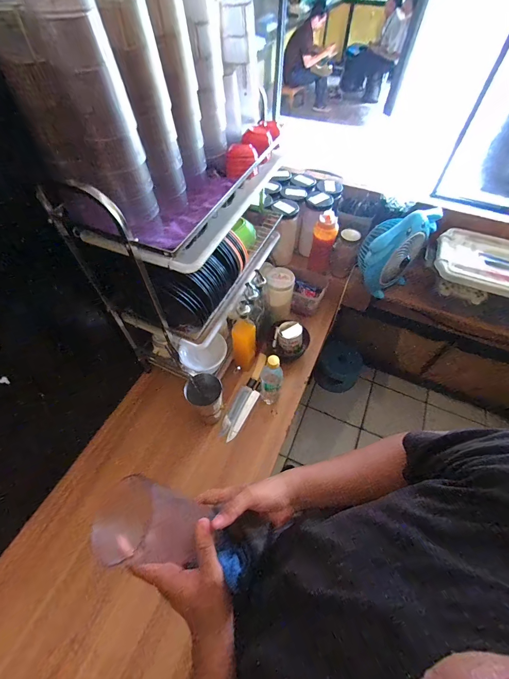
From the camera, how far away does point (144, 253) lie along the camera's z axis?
0.477m

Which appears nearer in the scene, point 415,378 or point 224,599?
point 224,599

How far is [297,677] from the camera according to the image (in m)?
0.305

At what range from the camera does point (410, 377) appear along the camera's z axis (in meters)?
1.613

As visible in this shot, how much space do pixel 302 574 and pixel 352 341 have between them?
1.361 meters

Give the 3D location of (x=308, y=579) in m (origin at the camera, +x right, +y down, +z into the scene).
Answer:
(0.065, 0.285, 0.349)

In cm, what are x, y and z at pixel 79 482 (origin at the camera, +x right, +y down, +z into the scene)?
(-45.8, 37.4, 76.7)

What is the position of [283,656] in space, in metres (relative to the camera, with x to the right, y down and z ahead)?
(0.031, 0.342, 0.317)

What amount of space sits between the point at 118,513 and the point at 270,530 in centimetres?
59.4

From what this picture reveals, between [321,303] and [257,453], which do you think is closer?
[257,453]

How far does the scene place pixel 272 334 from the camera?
0.982 metres

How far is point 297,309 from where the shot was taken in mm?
1013

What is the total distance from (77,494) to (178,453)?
0.875 ft

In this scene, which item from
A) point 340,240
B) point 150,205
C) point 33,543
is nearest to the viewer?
point 150,205

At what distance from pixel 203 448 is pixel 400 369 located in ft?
4.142

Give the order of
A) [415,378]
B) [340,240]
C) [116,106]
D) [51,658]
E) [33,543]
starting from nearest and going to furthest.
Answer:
1. [116,106]
2. [51,658]
3. [33,543]
4. [340,240]
5. [415,378]

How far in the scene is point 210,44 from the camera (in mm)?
474

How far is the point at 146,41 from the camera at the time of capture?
37.1 cm

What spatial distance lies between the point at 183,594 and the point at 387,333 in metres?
1.481

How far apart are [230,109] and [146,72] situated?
270 mm

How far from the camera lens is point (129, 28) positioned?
354mm

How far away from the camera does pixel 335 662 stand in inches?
12.04

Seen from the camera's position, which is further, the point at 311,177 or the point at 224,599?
the point at 311,177
